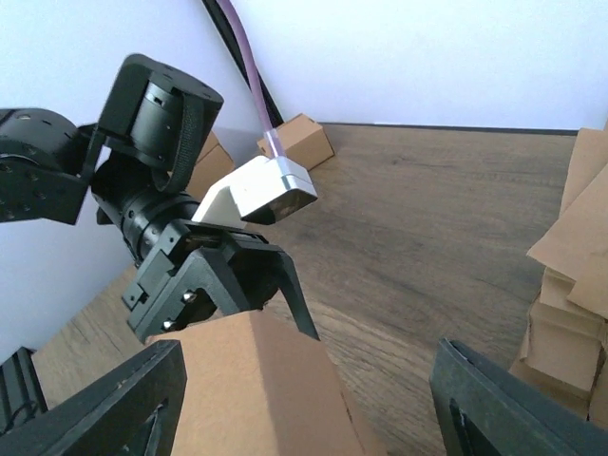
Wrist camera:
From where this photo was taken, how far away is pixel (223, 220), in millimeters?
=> The depth is 251 mm.
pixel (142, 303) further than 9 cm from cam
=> yes
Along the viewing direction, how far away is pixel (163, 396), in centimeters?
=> The depth is 8.7 cm.
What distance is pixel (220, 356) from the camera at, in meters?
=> Pixel (220, 356) sits about 0.149 m away.
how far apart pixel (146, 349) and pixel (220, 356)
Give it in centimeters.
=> Roughly 6.8 cm in a straight line.
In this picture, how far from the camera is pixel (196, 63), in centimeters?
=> 80.7 cm or so.
